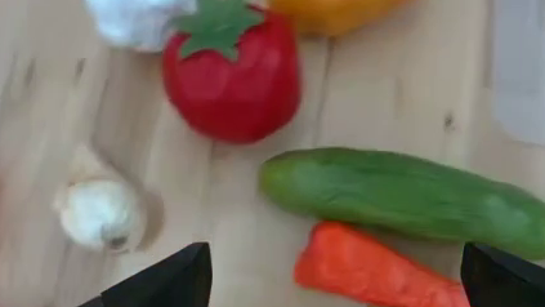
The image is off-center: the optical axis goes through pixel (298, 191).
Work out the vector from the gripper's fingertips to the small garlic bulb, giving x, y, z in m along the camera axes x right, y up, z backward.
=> (-0.100, 0.012, -0.083)
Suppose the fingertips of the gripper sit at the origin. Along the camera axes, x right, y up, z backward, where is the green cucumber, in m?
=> (0.045, 0.017, -0.089)
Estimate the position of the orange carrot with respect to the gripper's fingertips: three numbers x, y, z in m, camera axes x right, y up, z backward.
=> (0.032, -0.022, -0.094)
